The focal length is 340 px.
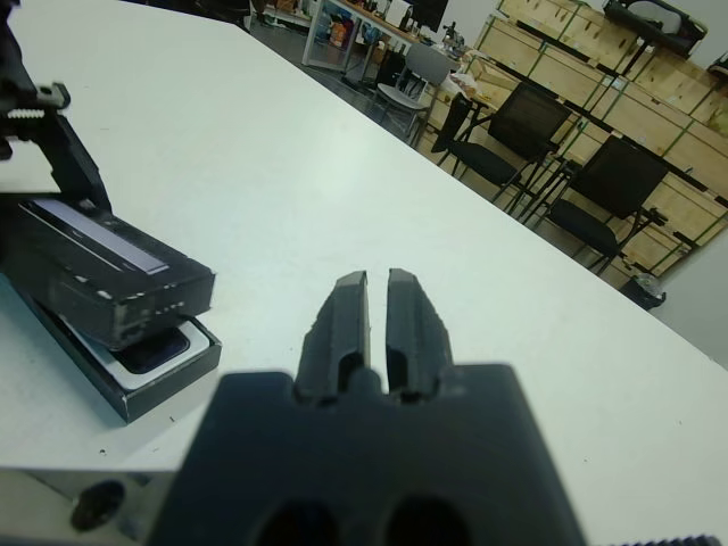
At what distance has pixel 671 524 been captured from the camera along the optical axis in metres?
0.242

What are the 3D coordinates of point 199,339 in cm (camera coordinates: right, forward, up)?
(-9.1, 17.5, -2.5)

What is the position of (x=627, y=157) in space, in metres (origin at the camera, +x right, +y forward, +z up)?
(1.563, 2.077, 0.834)

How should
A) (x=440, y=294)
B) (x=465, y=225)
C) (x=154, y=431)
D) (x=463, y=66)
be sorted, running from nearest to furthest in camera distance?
1. (x=154, y=431)
2. (x=440, y=294)
3. (x=465, y=225)
4. (x=463, y=66)

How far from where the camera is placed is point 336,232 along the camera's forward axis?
0.337 m

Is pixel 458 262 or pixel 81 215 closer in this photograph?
pixel 81 215

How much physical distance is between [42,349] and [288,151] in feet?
1.108

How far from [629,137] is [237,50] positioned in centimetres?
260.6

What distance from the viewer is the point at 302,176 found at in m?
0.392

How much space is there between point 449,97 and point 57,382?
9.972 ft

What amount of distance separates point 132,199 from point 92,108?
0.156m

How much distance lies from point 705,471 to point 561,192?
93.91 inches

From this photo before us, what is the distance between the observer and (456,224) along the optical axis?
18.55 inches

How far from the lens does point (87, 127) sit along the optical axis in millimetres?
300

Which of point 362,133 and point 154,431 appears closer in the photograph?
point 154,431

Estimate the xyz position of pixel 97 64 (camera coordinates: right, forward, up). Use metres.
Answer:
(-0.335, 0.393, 0.274)

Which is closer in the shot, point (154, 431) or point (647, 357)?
point (154, 431)

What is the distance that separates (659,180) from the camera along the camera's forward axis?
2.019 meters

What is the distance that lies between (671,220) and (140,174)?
284.7cm

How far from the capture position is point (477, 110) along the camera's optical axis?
2.435 meters

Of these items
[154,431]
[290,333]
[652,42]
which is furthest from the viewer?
[652,42]

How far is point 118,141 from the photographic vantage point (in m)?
0.304

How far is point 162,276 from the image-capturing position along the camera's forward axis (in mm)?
154
